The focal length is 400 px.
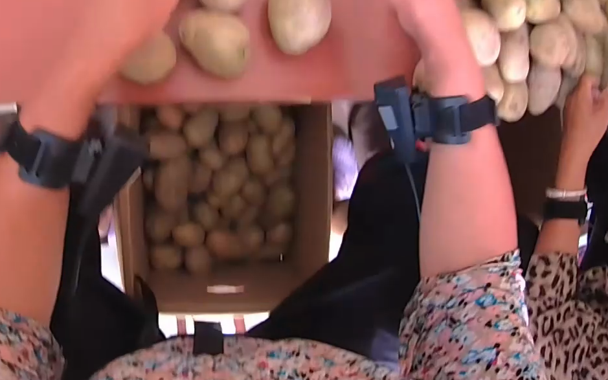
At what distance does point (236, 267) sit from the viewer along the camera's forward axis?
0.682 m

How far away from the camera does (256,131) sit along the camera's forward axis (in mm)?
615

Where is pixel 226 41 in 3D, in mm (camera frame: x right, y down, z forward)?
(-61, -122, 308)

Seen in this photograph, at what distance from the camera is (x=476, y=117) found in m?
0.280

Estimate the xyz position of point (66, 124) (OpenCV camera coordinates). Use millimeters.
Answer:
(-142, -38, 208)

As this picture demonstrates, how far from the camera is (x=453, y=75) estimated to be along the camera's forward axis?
0.269 m

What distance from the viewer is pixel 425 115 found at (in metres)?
0.310

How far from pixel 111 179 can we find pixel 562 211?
470 mm

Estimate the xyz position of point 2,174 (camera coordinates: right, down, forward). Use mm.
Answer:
(-187, -5, 199)

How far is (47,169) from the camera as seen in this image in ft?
0.684

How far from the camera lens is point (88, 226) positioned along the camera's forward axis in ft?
0.896

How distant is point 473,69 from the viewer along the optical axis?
27.2 cm

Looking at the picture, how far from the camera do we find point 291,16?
0.323 m

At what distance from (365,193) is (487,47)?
22.1cm
